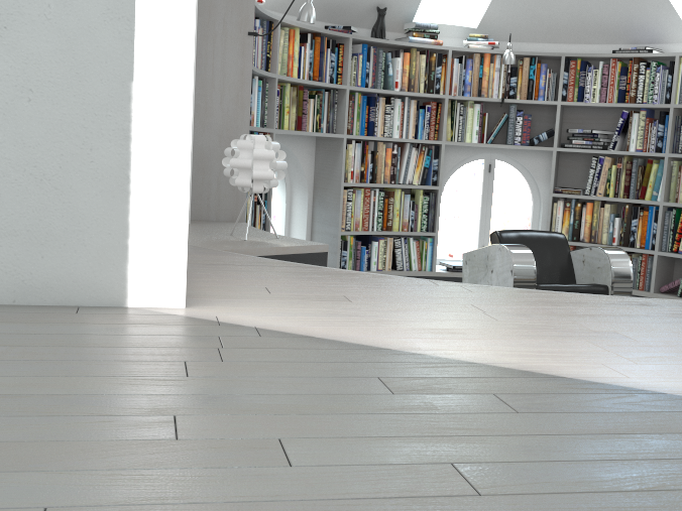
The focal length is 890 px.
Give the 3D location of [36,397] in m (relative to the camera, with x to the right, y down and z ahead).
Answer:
(-0.56, 0.26, 1.63)

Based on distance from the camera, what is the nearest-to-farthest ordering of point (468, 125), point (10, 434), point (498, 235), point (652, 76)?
point (10, 434), point (498, 235), point (652, 76), point (468, 125)

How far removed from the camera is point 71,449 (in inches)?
54.2

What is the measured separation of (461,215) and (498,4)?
26.3 metres

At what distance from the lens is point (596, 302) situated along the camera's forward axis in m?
3.12

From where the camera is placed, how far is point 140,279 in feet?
8.35

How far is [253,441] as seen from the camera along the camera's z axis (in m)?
1.46

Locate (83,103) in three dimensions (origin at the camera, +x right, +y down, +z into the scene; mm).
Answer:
(-705, -416, 2453)

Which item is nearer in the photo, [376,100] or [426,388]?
[426,388]

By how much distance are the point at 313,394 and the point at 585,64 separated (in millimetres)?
6228

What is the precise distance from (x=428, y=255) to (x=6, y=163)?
5.47 meters

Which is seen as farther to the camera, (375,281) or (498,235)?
(498,235)

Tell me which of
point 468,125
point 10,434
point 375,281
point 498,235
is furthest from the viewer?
point 468,125

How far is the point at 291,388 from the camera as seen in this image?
1793 mm

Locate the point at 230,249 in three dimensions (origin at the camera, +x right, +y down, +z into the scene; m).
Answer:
(-0.50, -0.03, 4.05)

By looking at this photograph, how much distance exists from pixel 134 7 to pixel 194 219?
119 inches

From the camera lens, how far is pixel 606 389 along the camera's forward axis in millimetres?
1932

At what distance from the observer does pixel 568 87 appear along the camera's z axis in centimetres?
741

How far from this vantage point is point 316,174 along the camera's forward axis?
735cm

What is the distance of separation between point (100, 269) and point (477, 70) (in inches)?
217

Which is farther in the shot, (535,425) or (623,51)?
(623,51)

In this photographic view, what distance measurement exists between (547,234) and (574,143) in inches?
71.6

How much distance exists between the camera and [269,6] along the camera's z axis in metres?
6.71
